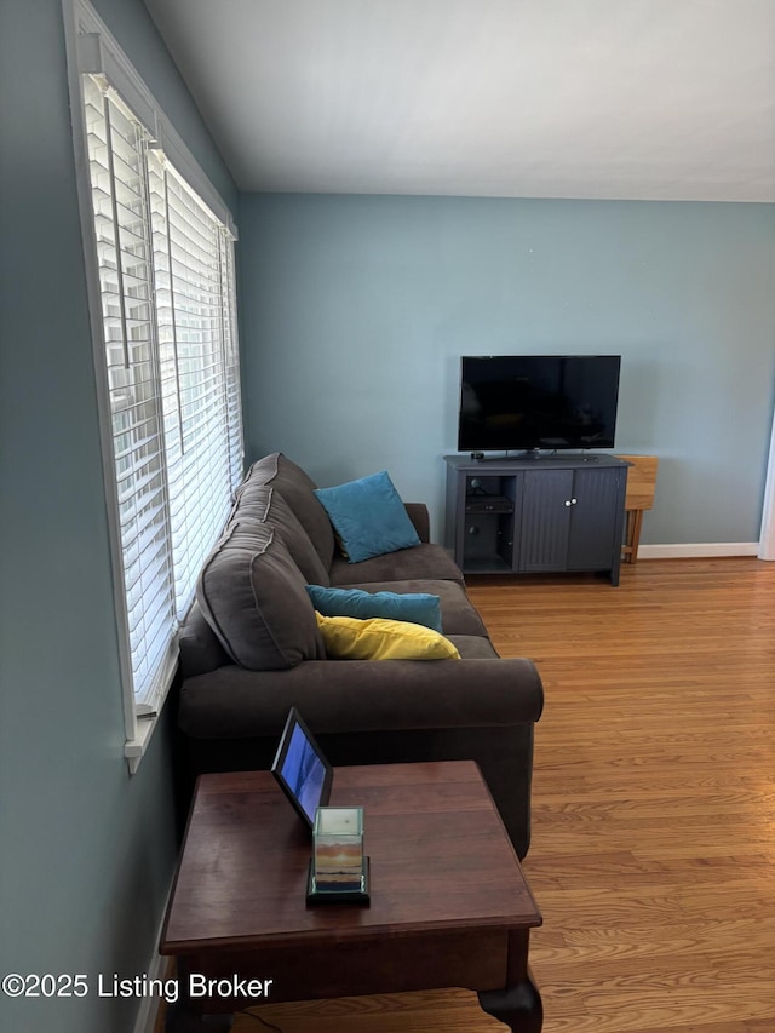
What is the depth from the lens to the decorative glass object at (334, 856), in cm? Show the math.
Edge pixels: (338, 807), (338, 903)
True size parallel to the image plane ≈ 17.2 cm
Apparent size = 903 - 807 = 96 px
Focal length ≈ 710 px
Distance from the camera = focal length · true size / apparent size = 710 · 17.2 / 96 = 127.2 cm
